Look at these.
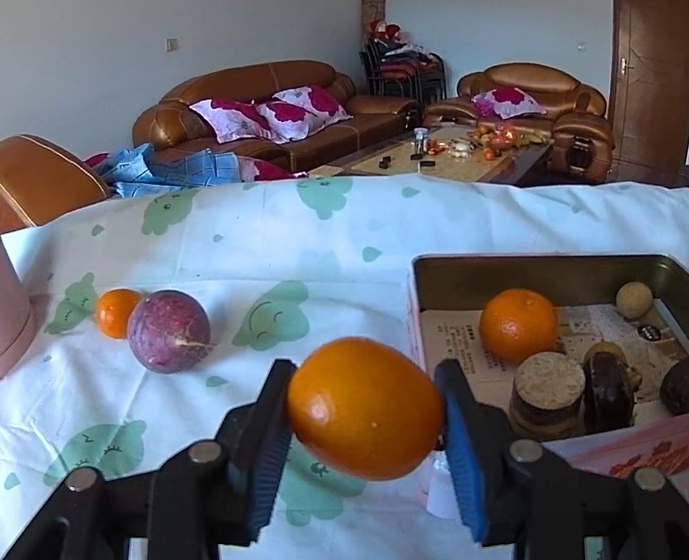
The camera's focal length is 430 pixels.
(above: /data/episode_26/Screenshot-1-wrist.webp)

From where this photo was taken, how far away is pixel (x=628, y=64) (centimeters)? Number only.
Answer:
298
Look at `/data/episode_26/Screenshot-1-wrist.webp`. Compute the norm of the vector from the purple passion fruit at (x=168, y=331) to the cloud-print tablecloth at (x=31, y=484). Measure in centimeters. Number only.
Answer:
12
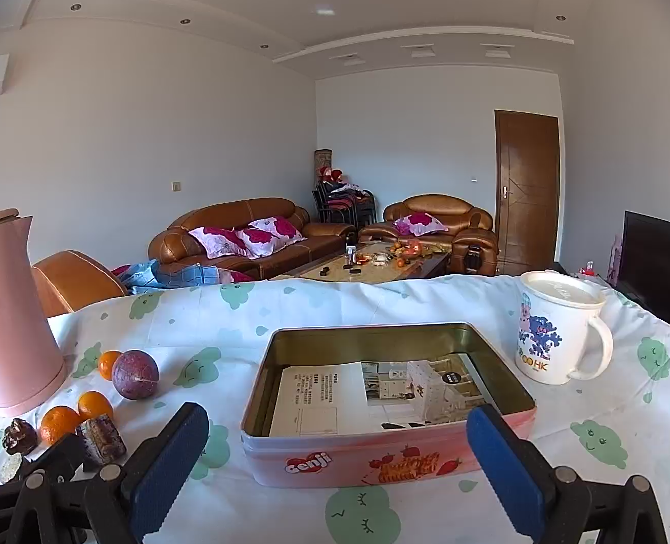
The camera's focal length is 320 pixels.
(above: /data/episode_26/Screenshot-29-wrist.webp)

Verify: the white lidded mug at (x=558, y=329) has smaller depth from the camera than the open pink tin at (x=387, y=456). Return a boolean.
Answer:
false
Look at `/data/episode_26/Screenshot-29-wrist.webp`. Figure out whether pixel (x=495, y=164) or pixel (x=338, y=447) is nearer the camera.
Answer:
pixel (x=338, y=447)
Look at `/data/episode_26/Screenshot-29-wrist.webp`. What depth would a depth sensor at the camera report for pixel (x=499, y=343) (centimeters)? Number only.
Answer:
33
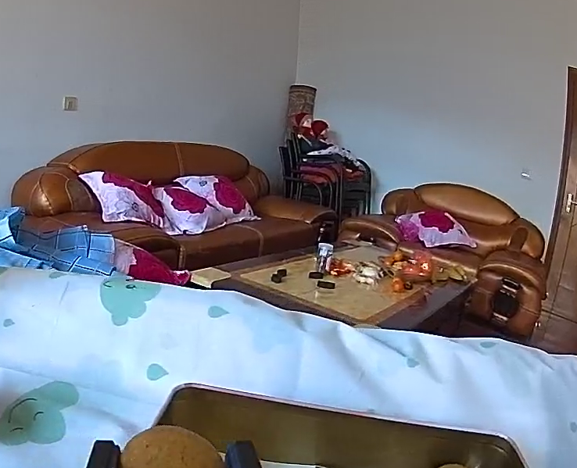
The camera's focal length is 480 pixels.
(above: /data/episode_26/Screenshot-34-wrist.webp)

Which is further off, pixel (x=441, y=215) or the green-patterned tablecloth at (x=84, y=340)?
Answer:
pixel (x=441, y=215)
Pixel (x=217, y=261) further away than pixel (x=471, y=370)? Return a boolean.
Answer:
true
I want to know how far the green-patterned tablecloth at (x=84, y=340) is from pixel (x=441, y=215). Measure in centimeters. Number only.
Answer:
350
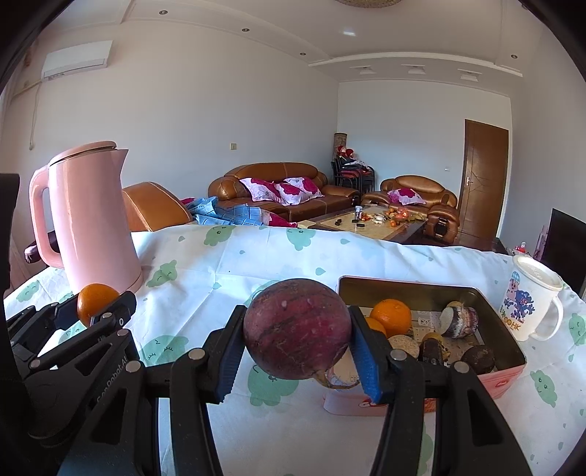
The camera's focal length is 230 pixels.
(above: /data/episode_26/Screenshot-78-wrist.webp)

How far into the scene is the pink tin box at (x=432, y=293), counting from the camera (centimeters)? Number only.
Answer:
25
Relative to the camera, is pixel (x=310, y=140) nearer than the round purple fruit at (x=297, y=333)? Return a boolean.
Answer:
false
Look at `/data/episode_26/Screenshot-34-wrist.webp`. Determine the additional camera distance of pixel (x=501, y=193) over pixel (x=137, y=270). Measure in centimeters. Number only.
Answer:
240
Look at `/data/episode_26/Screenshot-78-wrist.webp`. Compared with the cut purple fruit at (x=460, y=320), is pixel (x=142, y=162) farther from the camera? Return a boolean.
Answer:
true
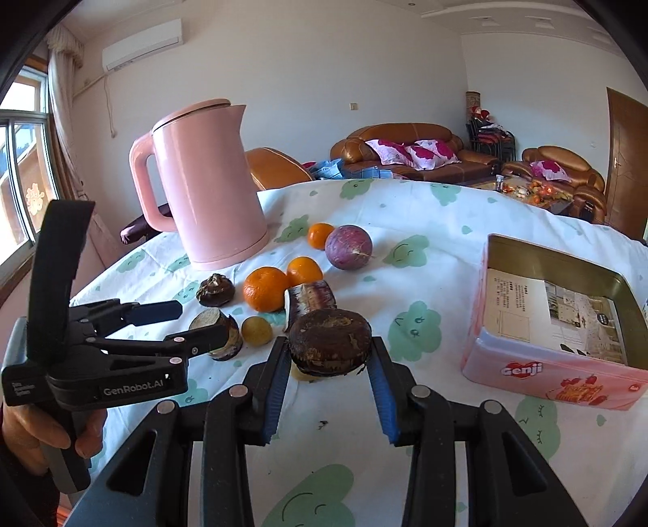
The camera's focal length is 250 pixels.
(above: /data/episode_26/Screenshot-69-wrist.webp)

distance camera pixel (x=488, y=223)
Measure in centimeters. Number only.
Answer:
26
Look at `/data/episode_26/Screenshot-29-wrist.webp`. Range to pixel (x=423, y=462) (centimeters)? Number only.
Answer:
17
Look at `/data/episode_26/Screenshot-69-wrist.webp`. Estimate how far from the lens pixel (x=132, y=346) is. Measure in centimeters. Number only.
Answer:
11
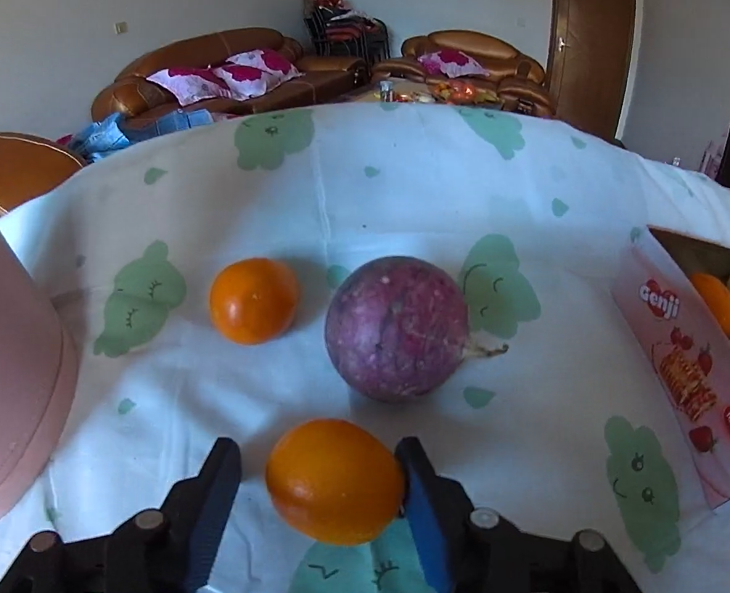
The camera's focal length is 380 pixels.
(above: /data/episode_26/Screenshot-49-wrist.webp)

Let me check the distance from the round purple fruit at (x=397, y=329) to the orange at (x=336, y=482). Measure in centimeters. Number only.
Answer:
5
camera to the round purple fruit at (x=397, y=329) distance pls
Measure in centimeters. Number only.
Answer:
11
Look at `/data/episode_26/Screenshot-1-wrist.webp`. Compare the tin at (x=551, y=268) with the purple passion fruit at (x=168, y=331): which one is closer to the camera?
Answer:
purple passion fruit
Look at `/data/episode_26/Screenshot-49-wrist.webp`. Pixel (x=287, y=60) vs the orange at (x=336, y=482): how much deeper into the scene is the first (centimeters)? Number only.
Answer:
244
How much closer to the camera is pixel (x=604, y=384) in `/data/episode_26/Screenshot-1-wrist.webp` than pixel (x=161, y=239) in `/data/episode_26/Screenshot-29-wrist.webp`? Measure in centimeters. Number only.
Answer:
220
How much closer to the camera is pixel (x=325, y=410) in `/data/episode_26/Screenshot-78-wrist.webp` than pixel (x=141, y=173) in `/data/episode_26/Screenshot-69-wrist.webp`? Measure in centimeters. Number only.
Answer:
13
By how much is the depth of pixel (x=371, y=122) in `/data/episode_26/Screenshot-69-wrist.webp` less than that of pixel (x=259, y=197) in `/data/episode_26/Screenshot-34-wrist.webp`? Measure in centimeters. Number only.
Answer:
119
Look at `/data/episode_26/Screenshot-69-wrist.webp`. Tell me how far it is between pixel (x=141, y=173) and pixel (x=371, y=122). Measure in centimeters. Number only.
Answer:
295
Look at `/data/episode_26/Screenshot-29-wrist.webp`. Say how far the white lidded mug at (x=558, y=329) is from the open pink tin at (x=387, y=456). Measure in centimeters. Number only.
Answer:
20
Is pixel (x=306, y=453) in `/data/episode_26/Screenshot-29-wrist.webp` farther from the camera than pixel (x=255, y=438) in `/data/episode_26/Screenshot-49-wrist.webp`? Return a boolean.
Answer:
true
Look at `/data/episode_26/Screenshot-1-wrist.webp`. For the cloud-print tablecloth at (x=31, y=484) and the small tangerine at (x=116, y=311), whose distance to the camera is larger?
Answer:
small tangerine
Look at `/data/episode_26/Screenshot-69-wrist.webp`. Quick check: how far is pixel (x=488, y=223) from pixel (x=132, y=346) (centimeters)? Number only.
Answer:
37
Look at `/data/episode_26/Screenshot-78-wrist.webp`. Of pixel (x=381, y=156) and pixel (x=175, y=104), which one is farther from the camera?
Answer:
pixel (x=381, y=156)
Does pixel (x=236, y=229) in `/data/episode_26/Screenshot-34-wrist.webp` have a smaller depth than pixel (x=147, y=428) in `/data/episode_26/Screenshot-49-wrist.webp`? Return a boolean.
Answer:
false
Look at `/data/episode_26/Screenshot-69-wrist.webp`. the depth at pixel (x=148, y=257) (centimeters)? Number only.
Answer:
37
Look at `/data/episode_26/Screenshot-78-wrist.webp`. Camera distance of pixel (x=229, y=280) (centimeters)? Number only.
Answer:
31
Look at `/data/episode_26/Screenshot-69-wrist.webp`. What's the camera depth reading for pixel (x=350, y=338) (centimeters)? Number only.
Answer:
11
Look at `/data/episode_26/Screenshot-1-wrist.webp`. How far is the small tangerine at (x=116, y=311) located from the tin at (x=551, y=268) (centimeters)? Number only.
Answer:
30
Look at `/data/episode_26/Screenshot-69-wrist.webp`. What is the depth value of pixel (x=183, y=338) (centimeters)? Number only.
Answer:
14
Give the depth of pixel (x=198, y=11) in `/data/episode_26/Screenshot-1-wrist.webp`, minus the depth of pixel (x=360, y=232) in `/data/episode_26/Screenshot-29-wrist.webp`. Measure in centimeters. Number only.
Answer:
-117
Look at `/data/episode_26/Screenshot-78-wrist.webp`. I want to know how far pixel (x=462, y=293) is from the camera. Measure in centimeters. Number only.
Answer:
24
